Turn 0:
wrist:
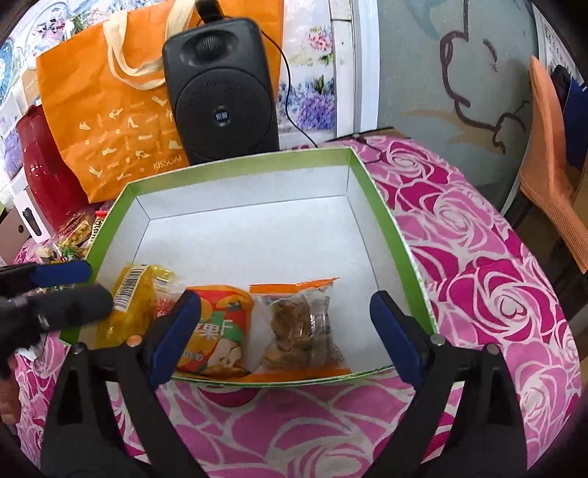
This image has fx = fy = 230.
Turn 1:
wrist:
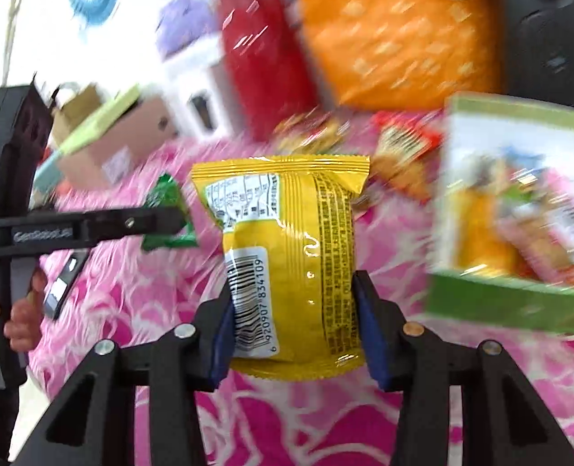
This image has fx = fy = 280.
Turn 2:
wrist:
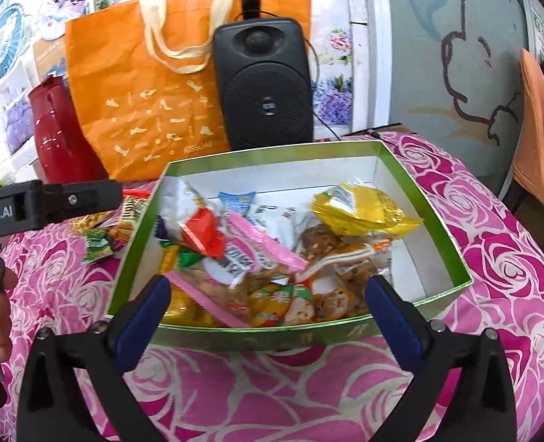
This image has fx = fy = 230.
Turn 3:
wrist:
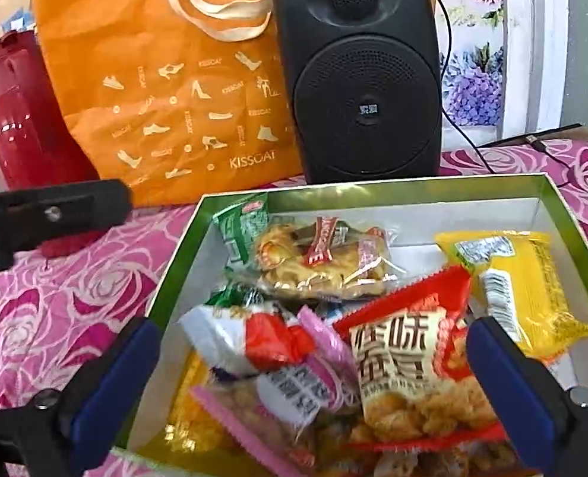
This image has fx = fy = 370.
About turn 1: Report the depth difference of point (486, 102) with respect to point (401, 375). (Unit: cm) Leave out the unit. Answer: 13.0
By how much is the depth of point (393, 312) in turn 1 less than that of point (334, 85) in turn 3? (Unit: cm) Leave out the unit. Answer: 15.4
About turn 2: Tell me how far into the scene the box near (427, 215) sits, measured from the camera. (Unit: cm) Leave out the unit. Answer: 18.1
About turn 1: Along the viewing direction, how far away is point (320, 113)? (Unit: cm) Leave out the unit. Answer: 38.8
